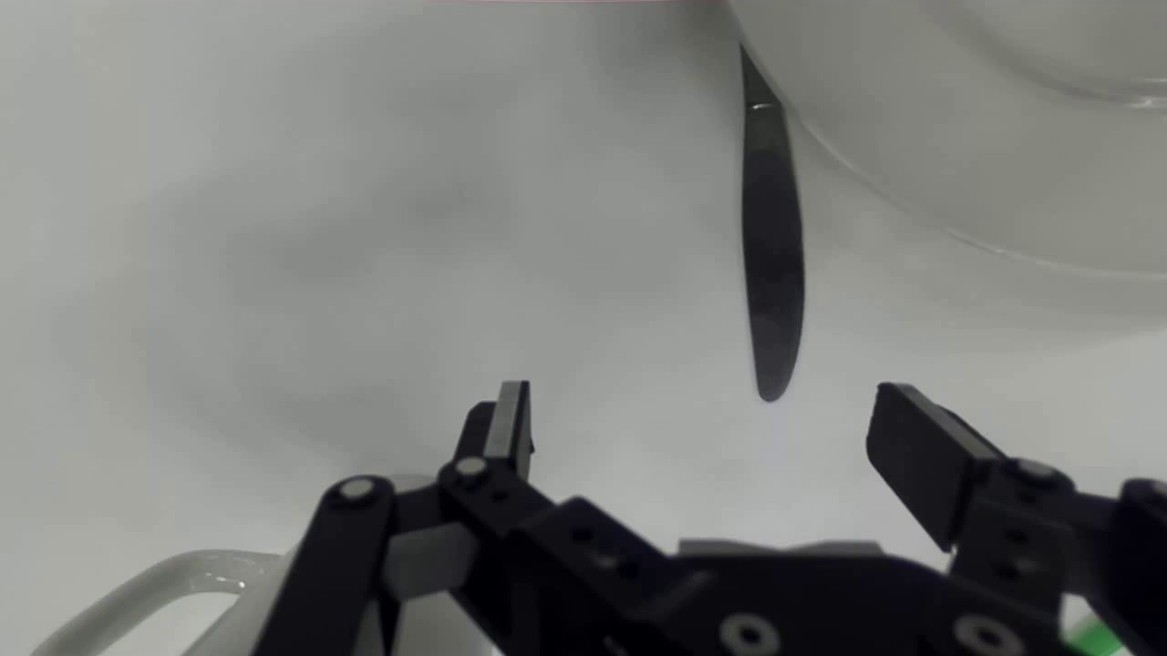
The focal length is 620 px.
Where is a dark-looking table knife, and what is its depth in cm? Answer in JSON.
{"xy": [773, 246], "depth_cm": 18.5}
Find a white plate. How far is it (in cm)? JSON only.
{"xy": [1021, 164], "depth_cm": 15.5}
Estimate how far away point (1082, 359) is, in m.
0.191
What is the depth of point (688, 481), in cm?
21.4
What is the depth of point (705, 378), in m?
0.201
